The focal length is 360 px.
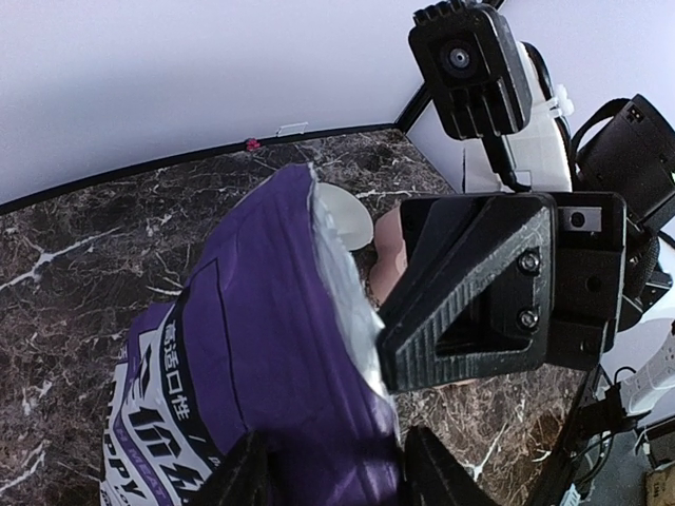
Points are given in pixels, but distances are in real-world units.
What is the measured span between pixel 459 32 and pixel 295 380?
123 millimetres

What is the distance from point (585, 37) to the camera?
49.4 centimetres

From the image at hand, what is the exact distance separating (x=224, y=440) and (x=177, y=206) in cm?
39.2

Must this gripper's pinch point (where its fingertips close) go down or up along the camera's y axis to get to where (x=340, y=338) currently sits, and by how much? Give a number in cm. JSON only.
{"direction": "up", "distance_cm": 3.3}

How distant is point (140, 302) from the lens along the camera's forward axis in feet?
1.17

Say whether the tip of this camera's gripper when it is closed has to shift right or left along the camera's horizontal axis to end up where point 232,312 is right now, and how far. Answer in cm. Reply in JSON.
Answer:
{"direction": "left", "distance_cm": 3.2}

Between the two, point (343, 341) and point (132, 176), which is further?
point (132, 176)

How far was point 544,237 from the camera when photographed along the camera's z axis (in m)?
0.11

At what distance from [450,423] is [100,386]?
16.62 inches

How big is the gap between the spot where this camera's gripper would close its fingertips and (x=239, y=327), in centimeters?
4.5

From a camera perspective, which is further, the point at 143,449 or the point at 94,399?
the point at 94,399

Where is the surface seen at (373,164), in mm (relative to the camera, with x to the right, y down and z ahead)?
(87, -172, 679)

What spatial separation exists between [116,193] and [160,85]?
0.490ft

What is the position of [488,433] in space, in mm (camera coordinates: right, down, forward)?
(231, 259, 444)

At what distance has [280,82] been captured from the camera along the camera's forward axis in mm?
519

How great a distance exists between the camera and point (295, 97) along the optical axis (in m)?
0.57

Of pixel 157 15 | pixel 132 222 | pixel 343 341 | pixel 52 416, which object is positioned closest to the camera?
pixel 343 341

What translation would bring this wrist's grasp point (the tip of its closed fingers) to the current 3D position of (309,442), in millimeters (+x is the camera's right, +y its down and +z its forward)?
(-7, -5, -7)

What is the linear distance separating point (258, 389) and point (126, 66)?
1.333ft

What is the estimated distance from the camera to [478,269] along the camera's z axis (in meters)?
0.10

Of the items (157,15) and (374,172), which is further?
(374,172)

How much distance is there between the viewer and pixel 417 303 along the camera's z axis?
0.316 ft

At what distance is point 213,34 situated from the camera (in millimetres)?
373

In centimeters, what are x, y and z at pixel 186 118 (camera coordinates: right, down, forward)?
(-20.3, -19.3, 46.4)

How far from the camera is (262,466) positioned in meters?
0.07

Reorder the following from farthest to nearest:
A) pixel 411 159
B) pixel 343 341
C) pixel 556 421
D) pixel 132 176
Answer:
pixel 411 159 → pixel 556 421 → pixel 132 176 → pixel 343 341

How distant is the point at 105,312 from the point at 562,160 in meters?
0.40
